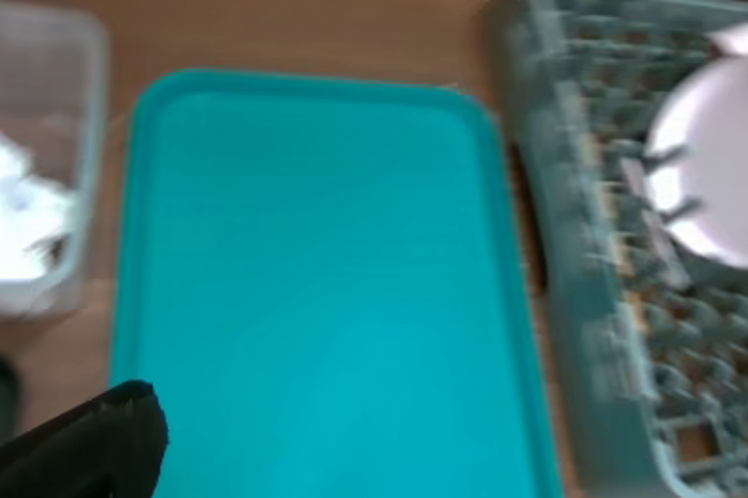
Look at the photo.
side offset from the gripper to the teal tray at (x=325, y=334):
Left 10 centimetres
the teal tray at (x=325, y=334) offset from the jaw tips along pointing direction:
30 centimetres
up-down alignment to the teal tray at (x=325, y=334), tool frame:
Down 22 centimetres
